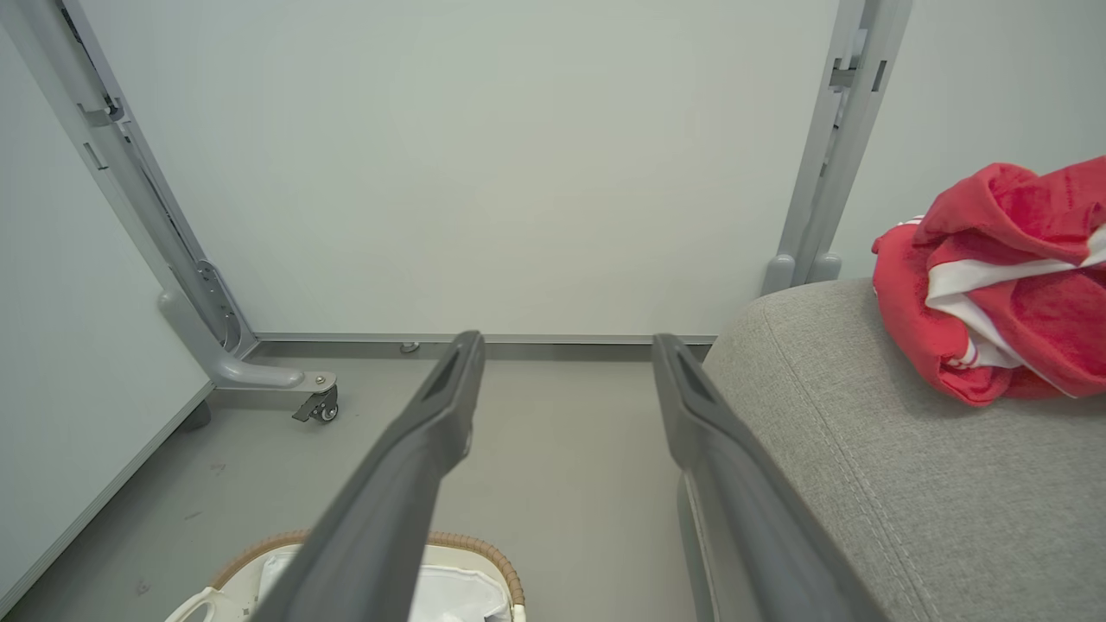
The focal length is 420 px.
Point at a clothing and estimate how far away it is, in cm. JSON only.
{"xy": [994, 286], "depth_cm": 22.3}
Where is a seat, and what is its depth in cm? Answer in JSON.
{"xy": [865, 466], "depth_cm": 23.8}
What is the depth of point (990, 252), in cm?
22.2
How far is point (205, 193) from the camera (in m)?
0.648
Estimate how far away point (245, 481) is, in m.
0.633
